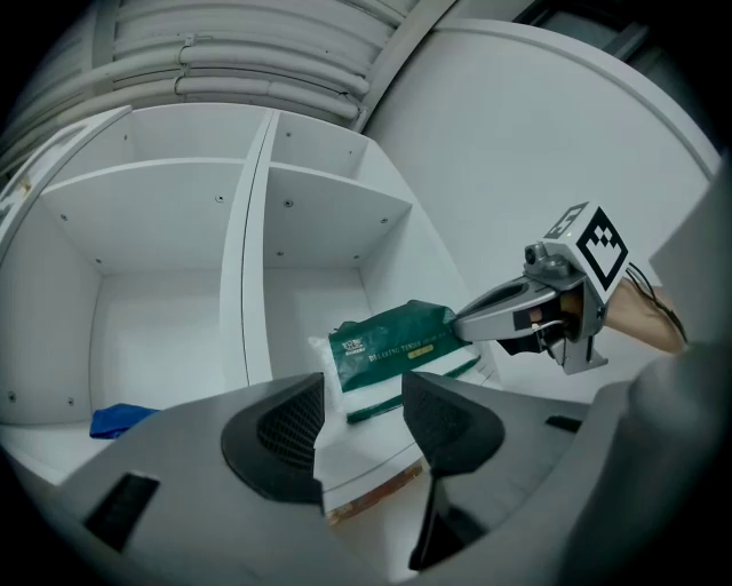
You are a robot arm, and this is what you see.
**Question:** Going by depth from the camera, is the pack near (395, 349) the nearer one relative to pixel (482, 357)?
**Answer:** Yes.

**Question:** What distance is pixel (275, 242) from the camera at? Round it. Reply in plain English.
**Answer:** From where the picture was taken, pixel (275, 242) is about 30 centimeters away.

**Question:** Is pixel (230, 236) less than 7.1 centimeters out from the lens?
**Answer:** No.

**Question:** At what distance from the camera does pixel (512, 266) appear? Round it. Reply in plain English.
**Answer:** The distance from the camera to pixel (512, 266) is 42 centimeters.

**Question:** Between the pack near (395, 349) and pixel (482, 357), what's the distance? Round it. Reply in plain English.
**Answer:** The distance of the pack near (395, 349) from pixel (482, 357) is about 16 centimeters.

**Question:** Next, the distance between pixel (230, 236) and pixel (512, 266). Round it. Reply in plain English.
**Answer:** The straight-line distance between pixel (230, 236) and pixel (512, 266) is 63 centimeters.

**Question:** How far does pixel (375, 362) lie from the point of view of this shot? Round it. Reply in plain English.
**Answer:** Pixel (375, 362) has a depth from the camera of 14 centimeters.

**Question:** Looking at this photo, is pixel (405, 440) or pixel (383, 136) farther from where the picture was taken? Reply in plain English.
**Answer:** Checking pixel (405, 440) against pixel (383, 136), the farther from the camera turns out to be pixel (383, 136).

